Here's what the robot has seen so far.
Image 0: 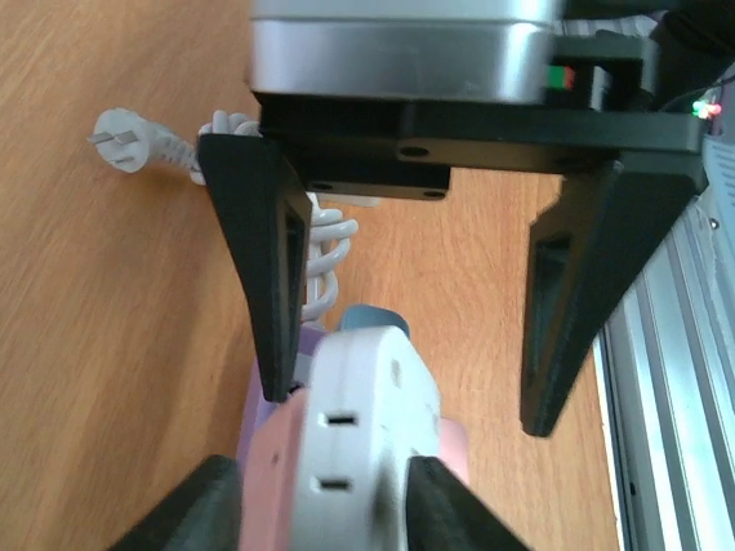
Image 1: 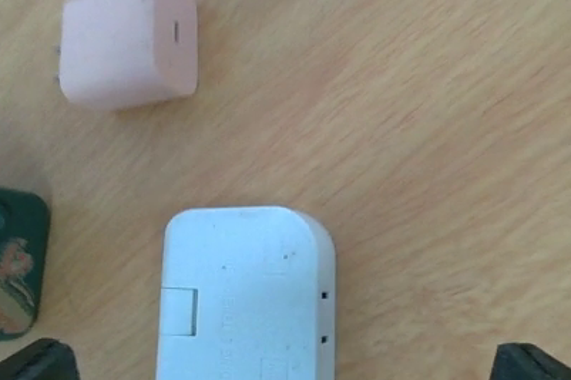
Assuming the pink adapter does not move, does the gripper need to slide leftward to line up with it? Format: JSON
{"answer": true}

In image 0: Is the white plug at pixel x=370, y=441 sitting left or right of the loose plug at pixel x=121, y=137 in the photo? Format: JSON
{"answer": "right"}

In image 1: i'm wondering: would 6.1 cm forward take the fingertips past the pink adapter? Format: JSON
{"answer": false}

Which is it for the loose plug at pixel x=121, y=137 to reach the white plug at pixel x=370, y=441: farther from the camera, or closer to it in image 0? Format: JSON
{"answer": "closer"}

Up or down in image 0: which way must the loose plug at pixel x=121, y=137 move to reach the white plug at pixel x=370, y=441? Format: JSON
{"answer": "down"}

